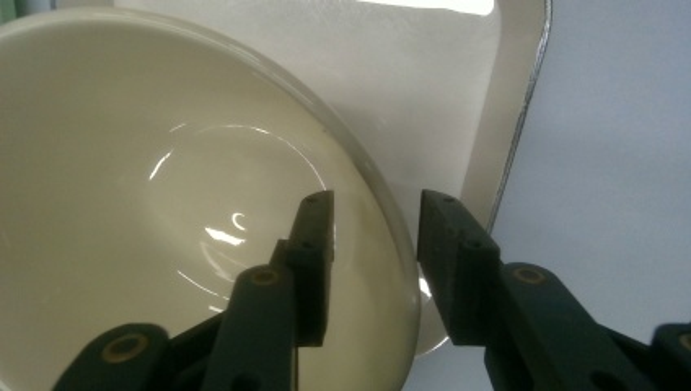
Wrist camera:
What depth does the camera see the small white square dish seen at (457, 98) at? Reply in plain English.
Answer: The small white square dish seen at (457, 98) sits about 12.0 cm away.
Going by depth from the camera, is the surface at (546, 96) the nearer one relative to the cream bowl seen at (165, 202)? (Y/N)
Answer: Y
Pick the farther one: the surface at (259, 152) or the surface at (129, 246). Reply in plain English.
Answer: The surface at (129, 246) is the more distant one.
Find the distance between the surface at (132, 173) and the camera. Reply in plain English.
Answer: The depth is 14.3 cm.
